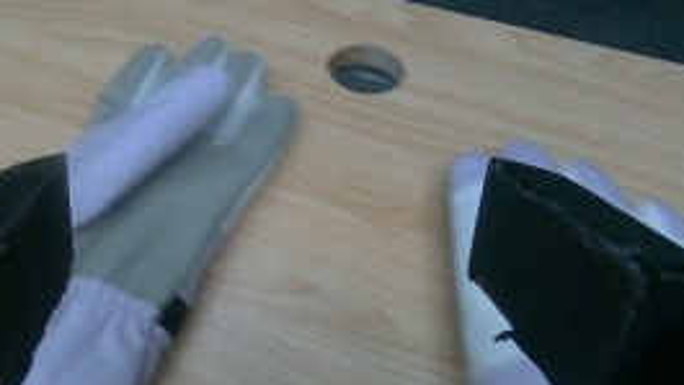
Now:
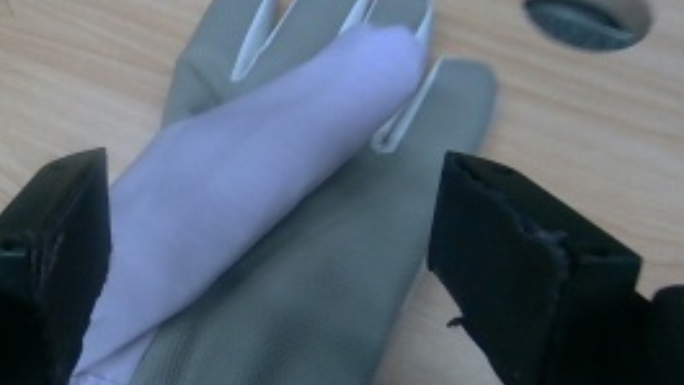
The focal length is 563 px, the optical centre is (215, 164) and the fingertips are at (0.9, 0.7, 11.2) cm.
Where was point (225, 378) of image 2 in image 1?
[111, 258]
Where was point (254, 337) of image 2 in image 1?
[128, 242]
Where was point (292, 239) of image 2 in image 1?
[158, 188]
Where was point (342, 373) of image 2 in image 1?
[179, 255]
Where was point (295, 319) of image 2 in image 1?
[154, 230]
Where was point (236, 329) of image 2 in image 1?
[119, 236]
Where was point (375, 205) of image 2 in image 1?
[210, 172]
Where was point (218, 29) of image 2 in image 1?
[126, 78]
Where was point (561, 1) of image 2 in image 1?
[363, 68]
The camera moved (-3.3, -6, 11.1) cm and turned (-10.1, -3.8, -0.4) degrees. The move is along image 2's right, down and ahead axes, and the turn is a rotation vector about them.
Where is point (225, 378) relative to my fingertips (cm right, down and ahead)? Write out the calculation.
In image 1: (111, 258)
Lens distortion: small
Without the rotation = (111, 258) rotated by (10.1, 3.8, 0.4) degrees = (150, 157)
Parallax in y = 157 − 378 = -221 px
Pixels from centre = 157 − 164 = -7 px
Depth = (focal length × move down − pixels from centre × move ahead) ÷ parallax = (563 × (-6) − (-7) × 11.1) ÷ (-221) = (-3378 − (-77.7)) ÷ (-221) = -3300.3 ÷ (-221) = 14.9 cm
Right of the camera = (x − centre x) × depth ÷ focal length = (225 − 215) × 14.9 ÷ 563 = 0.3 cm
Down from the camera = (y − centre y) × depth ÷ focal length = (378 − 164) × 14.9 ÷ 563 = 5.7 cm
From the fingertips = (right, down, depth) − fingertips = (0.3, 5.7, 14.9) − (0.9, 0.7, 11.2) = (-0.6, 5.0, 3.7) cm
Would the fingertips close on that exact spot? no
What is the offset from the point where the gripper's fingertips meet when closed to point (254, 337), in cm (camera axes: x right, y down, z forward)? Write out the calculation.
In image 1: (128, 242)
Lens distortion: small
Without the rotation = (128, 242) rotated by (10.1, 3.8, 0.4) degrees = (166, 142)
Parallax in y = 142 − 337 = -195 px
Pixels from centre = 142 − 164 = -22 px
Depth = (focal length × move down − pixels from centre × move ahead) ÷ parallax = (563 × (-6) − (-22) × 11.1) ÷ (-195) = (-3378 − (-244.2)) ÷ (-195) = -3133.8 ÷ (-195) = 16.1 cm
Right of the camera = (x − centre x) × depth ÷ focal length = (254 − 215) × 16.1 ÷ 563 = 1.1 cm
Down from the camera = (y − centre y) × depth ÷ focal length = (337 − 164) × 16.1 ÷ 563 = 4.9 cm
From the fingertips = (right, down, depth) − fingertips = (1.1, 4.9, 16.1) − (0.9, 0.7, 11.2) = (0.2, 4.2, 4.9) cm
Would the fingertips close on that exact spot? no
